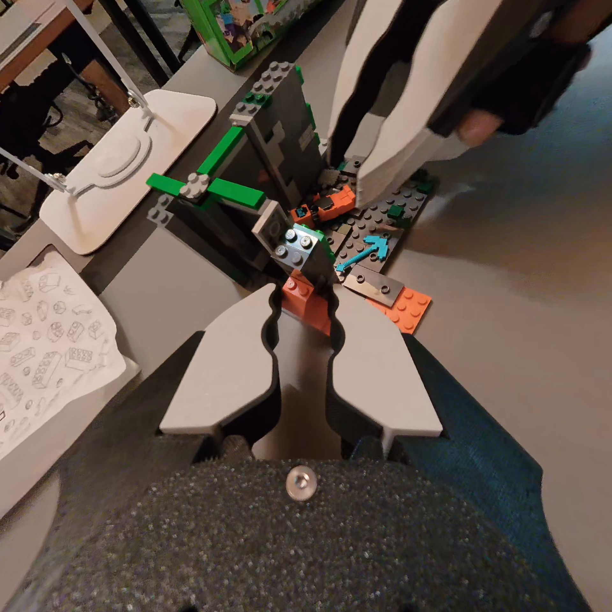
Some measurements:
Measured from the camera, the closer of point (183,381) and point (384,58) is point (183,381).
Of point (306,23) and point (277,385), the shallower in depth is point (277,385).
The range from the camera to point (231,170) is fourteen centimetres.
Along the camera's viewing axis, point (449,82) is ten centimetres out.
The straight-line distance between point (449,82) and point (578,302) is twelve centimetres.
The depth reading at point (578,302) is twelve centimetres.
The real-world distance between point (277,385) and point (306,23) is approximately forty-one centimetres.
